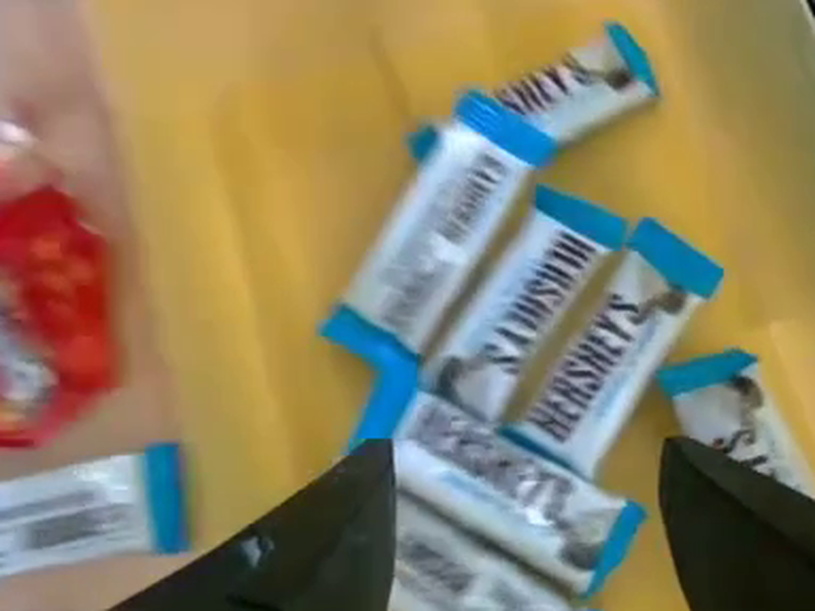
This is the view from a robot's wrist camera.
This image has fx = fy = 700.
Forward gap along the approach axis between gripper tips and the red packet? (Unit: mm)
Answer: Still 113 mm.
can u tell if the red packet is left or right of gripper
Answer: Left, I think.
